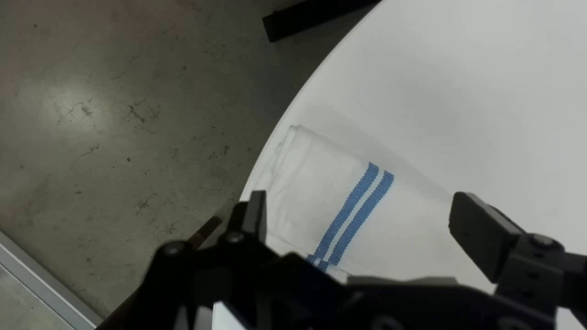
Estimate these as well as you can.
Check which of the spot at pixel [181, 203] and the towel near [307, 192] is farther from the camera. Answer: The spot at pixel [181, 203]
